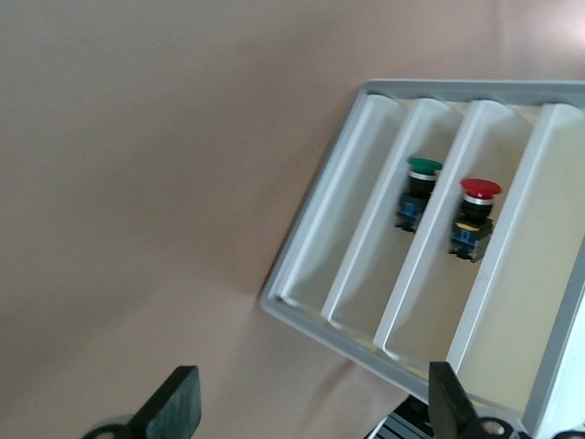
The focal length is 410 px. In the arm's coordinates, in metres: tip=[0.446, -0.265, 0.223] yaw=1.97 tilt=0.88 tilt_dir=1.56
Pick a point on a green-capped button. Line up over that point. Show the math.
Green-capped button: pixel (420, 189)
Spot straight below the gripper: (99, 226)
Offset right in the picture ≈ 0.277 m
Offset up in the picture ≈ -0.021 m, after correcting for the viewing angle (in raw pixels, the point is above the landing spot)
Picture right, in the arm's axes = (cos(yaw), sin(yaw)) = (cos(1.97), sin(1.97)) = (-0.389, 0.921)
Picture up, in the arm's axes = (-sin(yaw), cos(yaw)) = (-0.921, -0.389)
Move = offset right × picture right + offset up × picture up = 0.277 × (-0.389, 0.921) + (-0.021) × (-0.921, -0.389) = (-0.088, 0.263) m
New position = tip + move = (0.446, -0.265) + (-0.088, 0.263) = (0.358, -0.002) m
Length of the move = √((-0.088)² + 0.263²) = 0.277 m
Lined up before moving (within 0.02 m)? 0.277 ≥ 0.02, so no
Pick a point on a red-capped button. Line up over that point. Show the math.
Red-capped button: pixel (473, 216)
Spot straight below the gripper: (99, 226)
Offset right in the picture ≈ 0.273 m
Offset up in the picture ≈ -0.034 m, after correcting for the viewing angle (in raw pixels, the point is above the landing spot)
Picture right, in the arm's axes = (cos(yaw), sin(yaw)) = (cos(1.97), sin(1.97)) = (-0.389, 0.921)
Picture up, in the arm's axes = (-sin(yaw), cos(yaw)) = (-0.921, -0.389)
Move = offset right × picture right + offset up × picture up = 0.273 × (-0.389, 0.921) + (-0.034) × (-0.921, -0.389) = (-0.075, 0.265) m
New position = tip + move = (0.446, -0.265) + (-0.075, 0.265) = (0.371, 0.000) m
Length of the move = √((-0.075)² + 0.265²) = 0.275 m
Lined up before moving (within 0.02 m)? 0.275 ≥ 0.02, so no
